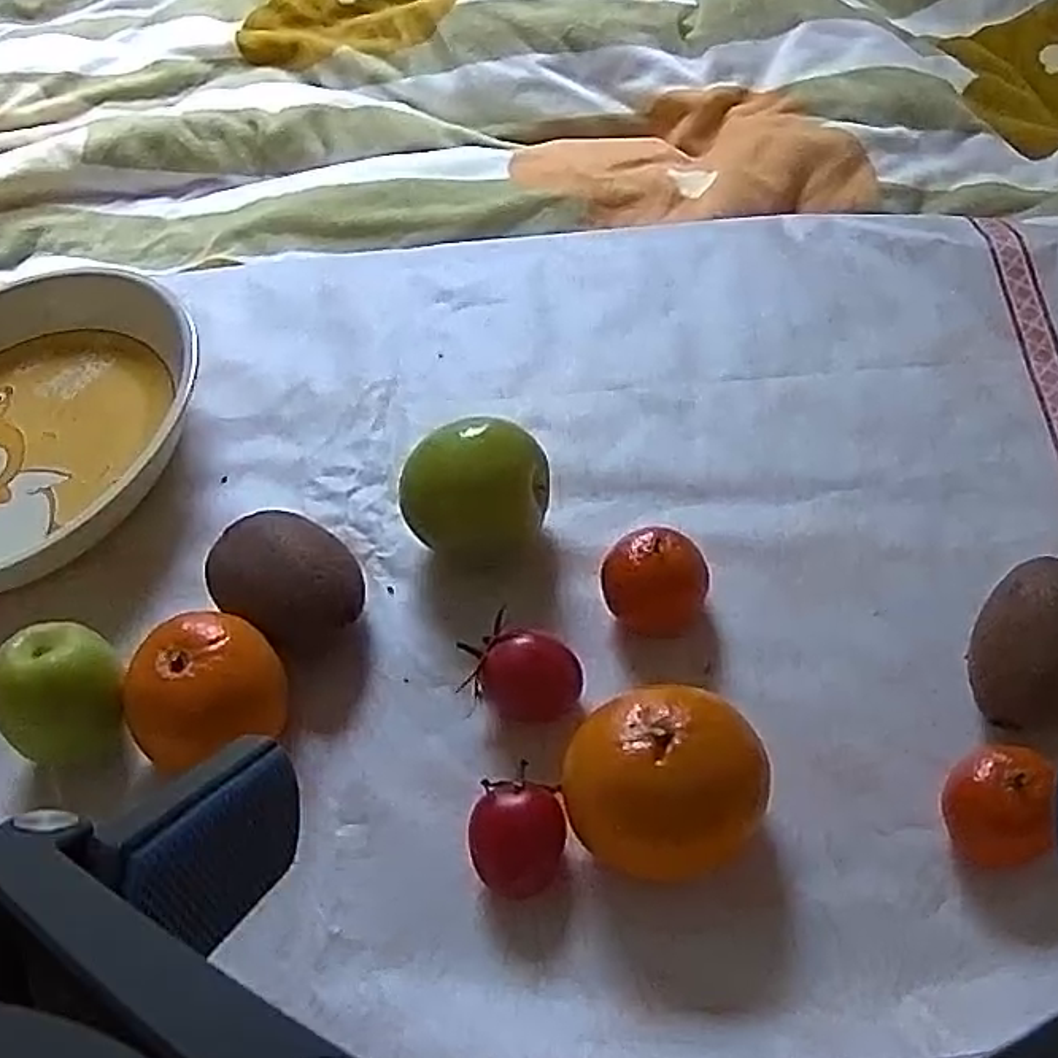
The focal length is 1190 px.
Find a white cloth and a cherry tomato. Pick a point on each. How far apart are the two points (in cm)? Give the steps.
White cloth: pixel (804, 391), depth ≈ 50.0 cm
Cherry tomato: pixel (512, 836), depth ≈ 34.7 cm
Difference in the image plane ≈ 17.9 cm
Depth difference = 50.0 − 34.7 = 15.3 cm
Straight-line distance = √(difference in the image plane² + depth difference²) = √(17.9² + 15.3²) = 23.5 cm
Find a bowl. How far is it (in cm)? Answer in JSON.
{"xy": [18, 428], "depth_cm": 50.5}
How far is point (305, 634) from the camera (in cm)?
40.3
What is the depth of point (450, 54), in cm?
102.2
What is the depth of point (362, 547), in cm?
45.4
